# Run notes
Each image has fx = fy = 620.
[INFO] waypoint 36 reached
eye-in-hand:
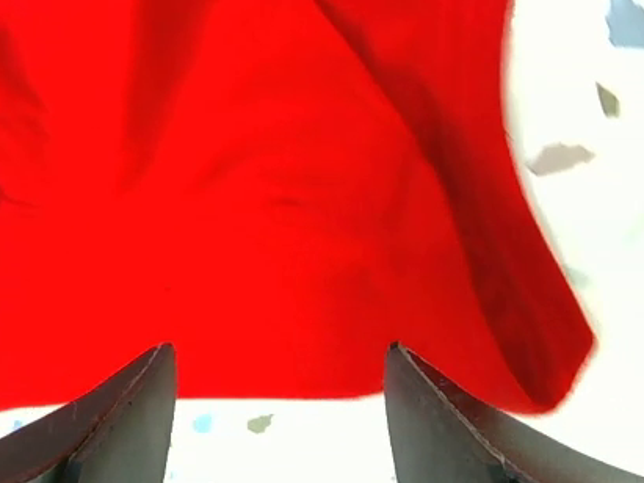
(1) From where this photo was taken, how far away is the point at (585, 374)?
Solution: 226 mm.
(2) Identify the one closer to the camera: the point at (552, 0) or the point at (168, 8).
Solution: The point at (552, 0).
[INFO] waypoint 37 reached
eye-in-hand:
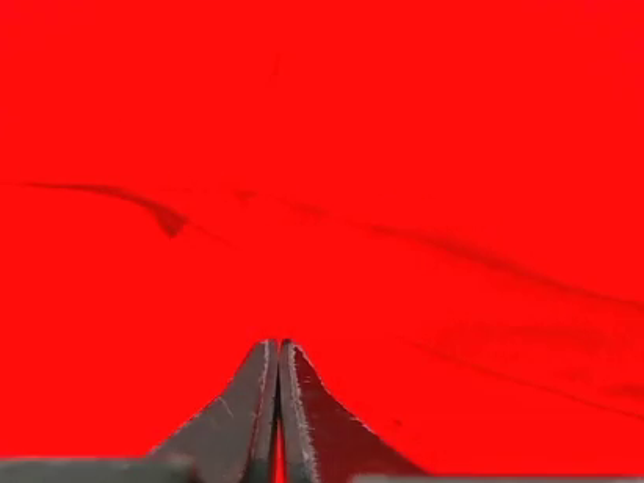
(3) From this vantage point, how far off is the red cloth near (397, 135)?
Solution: 193 mm.
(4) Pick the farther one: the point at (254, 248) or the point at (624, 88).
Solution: The point at (254, 248).
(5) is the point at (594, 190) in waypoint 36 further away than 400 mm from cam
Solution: No.
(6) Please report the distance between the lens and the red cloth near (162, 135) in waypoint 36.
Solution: 261 mm.
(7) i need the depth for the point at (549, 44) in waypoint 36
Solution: 205 mm.
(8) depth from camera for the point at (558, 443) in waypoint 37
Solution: 196 mm.
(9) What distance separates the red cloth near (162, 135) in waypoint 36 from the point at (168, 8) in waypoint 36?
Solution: 50 mm.
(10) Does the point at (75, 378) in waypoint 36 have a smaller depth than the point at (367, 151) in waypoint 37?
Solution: No.
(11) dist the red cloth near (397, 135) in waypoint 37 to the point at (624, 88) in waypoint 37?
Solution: 64 mm.
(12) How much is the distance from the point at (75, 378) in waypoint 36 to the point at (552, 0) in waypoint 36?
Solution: 275 mm.
